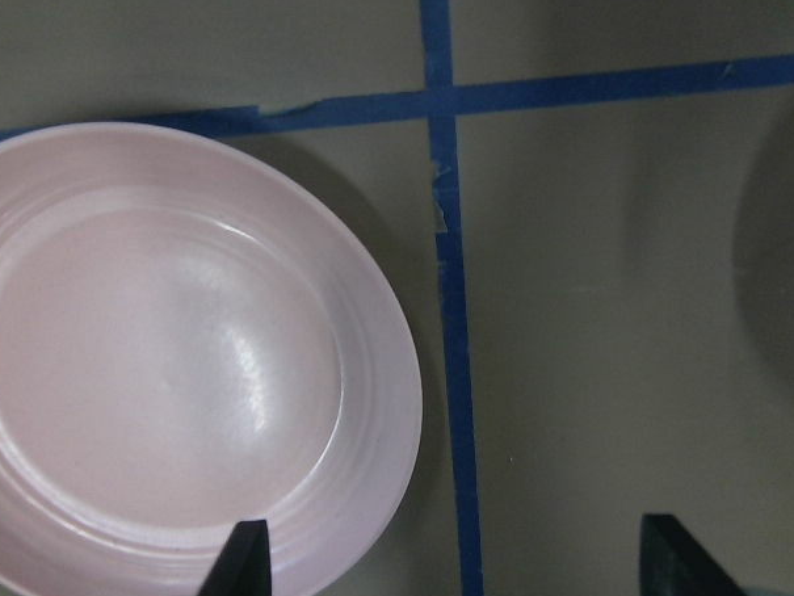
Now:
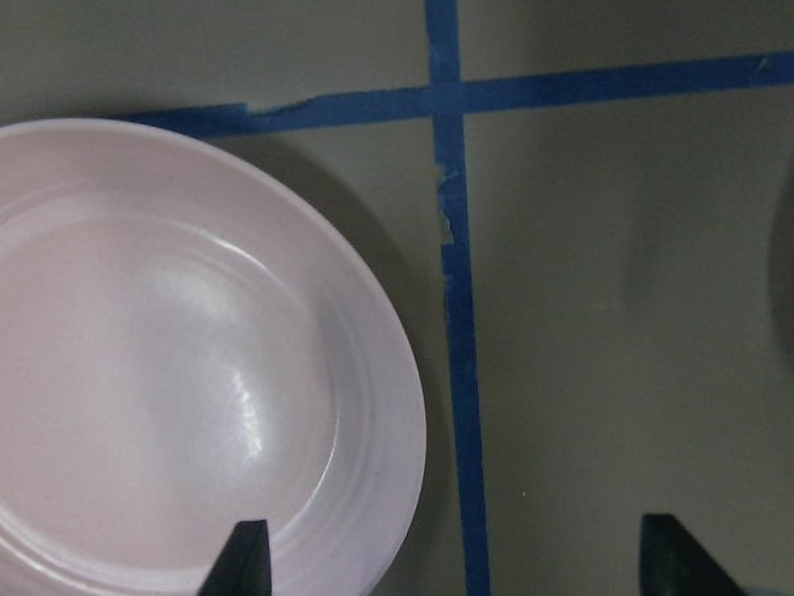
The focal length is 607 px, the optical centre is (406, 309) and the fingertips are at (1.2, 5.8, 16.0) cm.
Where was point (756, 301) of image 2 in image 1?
[722, 285]
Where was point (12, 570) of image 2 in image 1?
[46, 529]
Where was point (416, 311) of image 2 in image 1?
[413, 294]
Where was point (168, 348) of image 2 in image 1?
[188, 327]
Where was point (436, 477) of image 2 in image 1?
[431, 441]
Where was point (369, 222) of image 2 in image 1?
[370, 213]
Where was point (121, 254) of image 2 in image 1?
[145, 241]
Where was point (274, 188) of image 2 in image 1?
[285, 183]
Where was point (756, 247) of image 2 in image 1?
[723, 235]
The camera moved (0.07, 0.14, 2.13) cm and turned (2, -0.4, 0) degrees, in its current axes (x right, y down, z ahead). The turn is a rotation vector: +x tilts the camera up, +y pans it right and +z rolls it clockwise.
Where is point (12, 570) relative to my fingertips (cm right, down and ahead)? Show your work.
Match in image 1: (46, 529)
Lens distortion: small
With the camera's turn undone = (46, 529) rotated by (-2, 0.4, 0) degrees = (47, 552)
Disparity in x = 47 − 12 = 35 px
Pixels from centre = 47 − 406 = -359 px
Depth = (focal length × move right − pixels from centre × move ahead) / disparity = (607 × 0.07 − (-359) × 2.13) / 35 = (42.49 − (-764.67)) / 35 = 807.16 / 35 = 23.1 cm
Right of the camera = (x − centre x) × depth / focal length = (12 − 406) × 23.1 / 607 = -15.0 cm
Down from the camera = (y − centre y) × depth / focal length = (570 − 309) × 23.1 / 607 = 9.9 cm
Offset = (right, down, depth) − fingertips = (-15.0, 9.9, 23.1) − (1.2, 5.8, 16.0) = (-16.2, 4.1, 7.1) cm
Is that point where the fingertips would close? no
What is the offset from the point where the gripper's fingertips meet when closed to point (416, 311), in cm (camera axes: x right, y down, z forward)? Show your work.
Match in image 1: (413, 294)
Lens distortion: small
With the camera's turn undone = (413, 294) rotated by (-2, 0.4, 0) degrees = (417, 315)
Disparity in y = 315 − 311 = 4 px, too small to triangulate
Estimated depth ≈ 20.5 cm
Right of the camera = (x − centre x) × depth / focal length = (416 − 406) × 20.5 / 607 = 0.3 cm
Down from the camera = (y − centre y) × depth / focal length = (311 − 309) × 20.5 / 607 = 0.1 cm
Offset = (right, down, depth) − fingertips = (0.3, 0.1, 20.5) − (1.2, 5.8, 16.0) = (-0.9, -5.7, 4.5) cm
Is that point where the fingertips would close? no
